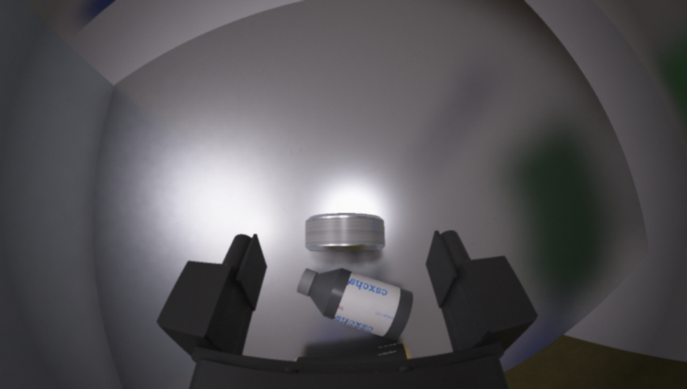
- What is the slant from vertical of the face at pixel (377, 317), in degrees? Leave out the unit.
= 81
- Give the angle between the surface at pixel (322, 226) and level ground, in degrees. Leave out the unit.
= 27
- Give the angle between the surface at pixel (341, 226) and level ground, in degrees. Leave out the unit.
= 2
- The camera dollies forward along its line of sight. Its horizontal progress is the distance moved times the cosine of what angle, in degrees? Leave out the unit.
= 75
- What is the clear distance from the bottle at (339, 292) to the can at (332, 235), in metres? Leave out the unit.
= 0.019
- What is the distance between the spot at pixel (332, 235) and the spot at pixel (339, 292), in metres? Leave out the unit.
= 0.062
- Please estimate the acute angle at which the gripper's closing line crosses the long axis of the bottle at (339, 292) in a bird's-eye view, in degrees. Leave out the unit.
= 21
